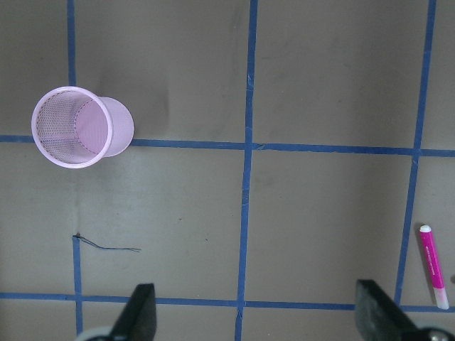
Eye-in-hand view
From the fingertips, the distance to the pen comes to 0.430 metres.
